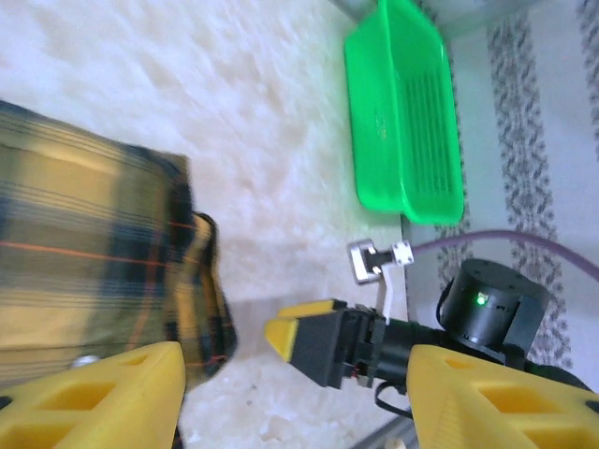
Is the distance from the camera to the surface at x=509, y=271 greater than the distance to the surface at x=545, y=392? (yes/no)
Yes
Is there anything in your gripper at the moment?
No, my gripper's fingers are open and nothing is between them.
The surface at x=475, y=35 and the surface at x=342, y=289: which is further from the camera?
The surface at x=475, y=35
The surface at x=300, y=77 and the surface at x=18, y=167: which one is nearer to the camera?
The surface at x=18, y=167
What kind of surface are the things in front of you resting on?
A pale, mottled surface
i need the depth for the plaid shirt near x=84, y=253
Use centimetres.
23.0 cm
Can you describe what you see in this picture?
A plaid cloth lies on a pale surface near a bright green plastic basket, with another robot arm with yellow-tipped fingers reaching in and my own yellow fingers at the bottom edge.
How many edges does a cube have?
Twelve edges
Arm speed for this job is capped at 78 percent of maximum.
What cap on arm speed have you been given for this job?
The arm speed is capped at 78 percent of maximum.
